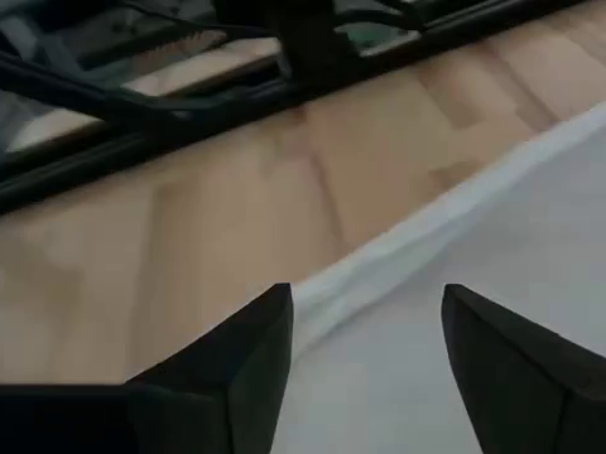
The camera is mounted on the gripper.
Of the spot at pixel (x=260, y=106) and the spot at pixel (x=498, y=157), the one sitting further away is the spot at pixel (x=260, y=106).
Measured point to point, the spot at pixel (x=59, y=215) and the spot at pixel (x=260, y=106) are 0.19 meters apart.
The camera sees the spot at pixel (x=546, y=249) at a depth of 0.19 meters.
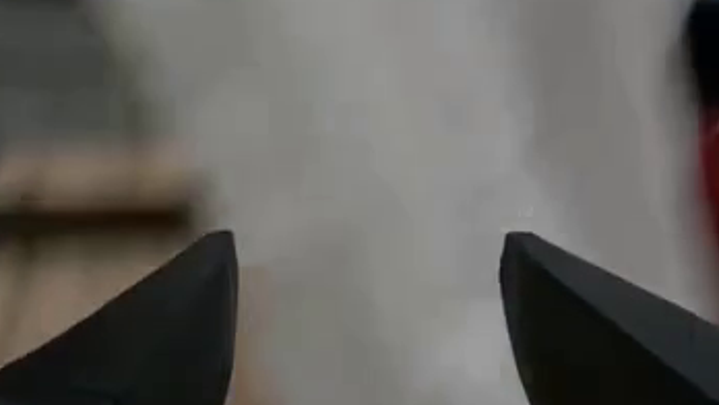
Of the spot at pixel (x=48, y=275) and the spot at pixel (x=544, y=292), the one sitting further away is the spot at pixel (x=48, y=275).
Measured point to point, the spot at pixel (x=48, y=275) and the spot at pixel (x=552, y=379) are 0.64 meters apart.
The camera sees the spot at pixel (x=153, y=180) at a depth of 0.77 meters.
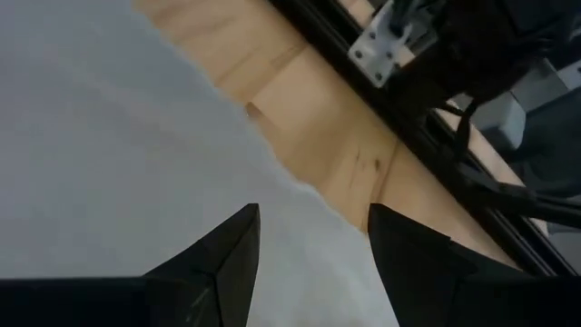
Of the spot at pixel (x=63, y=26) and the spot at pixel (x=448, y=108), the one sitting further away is the spot at pixel (x=448, y=108).
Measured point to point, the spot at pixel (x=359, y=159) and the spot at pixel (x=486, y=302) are 0.23 meters apart.
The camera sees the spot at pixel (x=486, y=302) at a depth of 0.05 meters.
